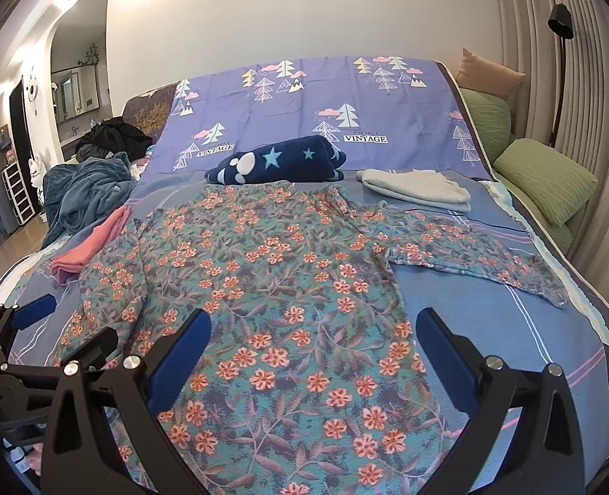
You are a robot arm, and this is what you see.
- Is it the case that the surface at column 141, row 209 is closer to the camera than the surface at column 516, row 282? Reply YES or NO.
= NO
- If I'm looking through this camera, how far away is the surface at column 131, row 104 in m? Digits only.
= 1.116
- What's the distance to the surface at column 224, row 86 from the camera position in m? Digits only.
= 1.080
- What's the distance from my viewpoint to the surface at column 139, row 60 in m? Digits only.
= 1.072
